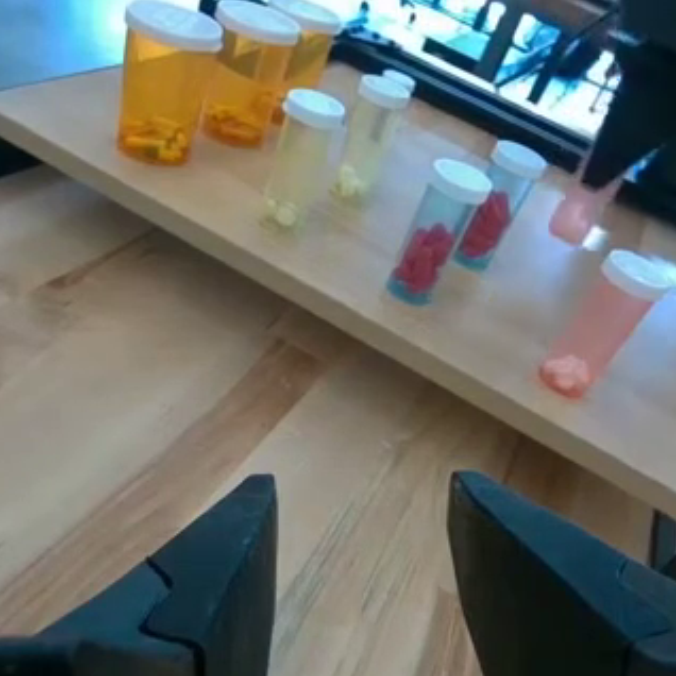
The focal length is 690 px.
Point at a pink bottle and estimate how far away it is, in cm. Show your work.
Location: (630, 283)
Opposite edges: (548, 386), (648, 259)
Apparent size = sqrt((648 - 548)^2 + (386 - 259)^2) = 162 px
True size ≈ 6.4 cm
Distance from the camera = focal length * true size / apparent size = 690 * 6.4 / 162 = 27.3 cm
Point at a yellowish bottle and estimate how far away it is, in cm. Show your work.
Location: (173, 35)
Opposite edges: (124, 77), (204, 88)
Apparent size = sqrt((204 - 124)^2 + (88 - 77)^2) = 81 px
True size ≈ 3.7 cm
Distance from the camera = focal length * true size / apparent size = 690 * 3.7 / 81 = 31.5 cm
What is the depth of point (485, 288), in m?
0.346
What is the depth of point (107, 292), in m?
0.321
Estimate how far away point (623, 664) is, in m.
0.059
